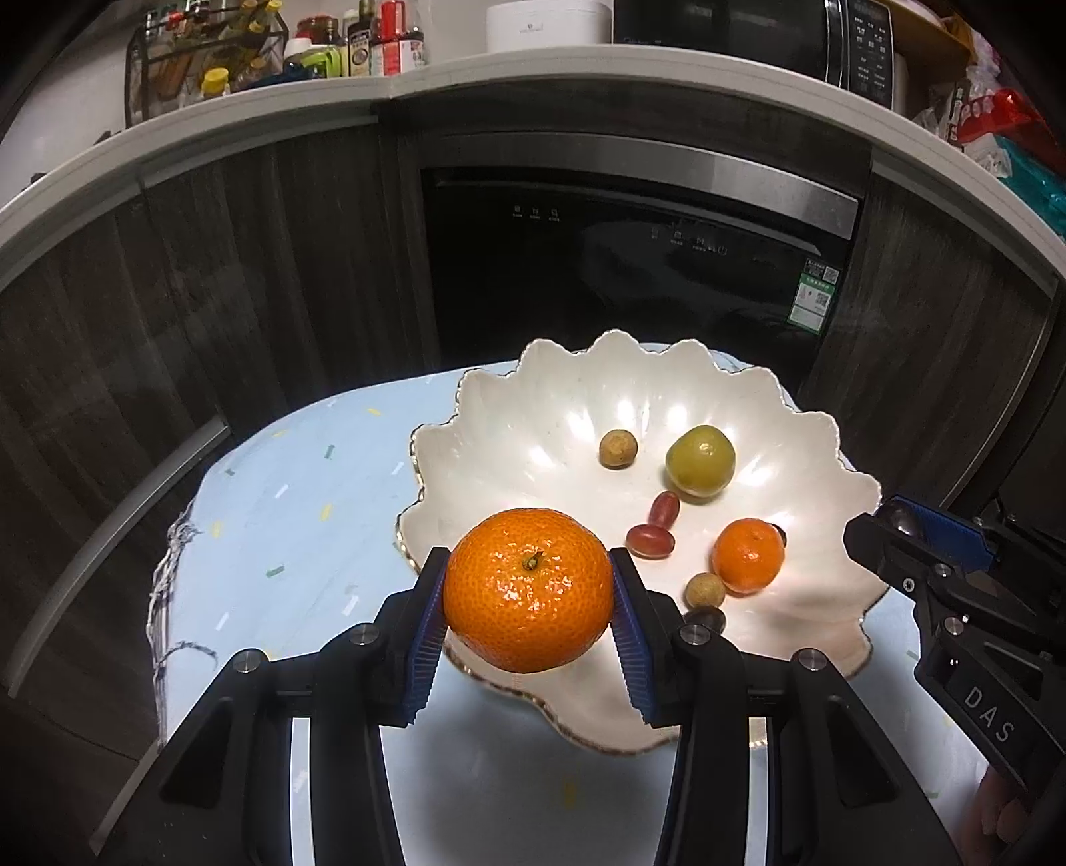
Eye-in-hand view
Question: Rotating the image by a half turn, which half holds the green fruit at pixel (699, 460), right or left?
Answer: left

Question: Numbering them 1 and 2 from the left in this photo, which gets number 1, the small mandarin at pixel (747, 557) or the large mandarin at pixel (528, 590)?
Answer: the large mandarin

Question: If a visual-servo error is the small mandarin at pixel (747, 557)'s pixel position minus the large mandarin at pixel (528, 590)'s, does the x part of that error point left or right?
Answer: right

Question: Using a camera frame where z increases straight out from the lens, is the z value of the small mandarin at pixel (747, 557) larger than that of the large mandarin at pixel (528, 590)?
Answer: yes

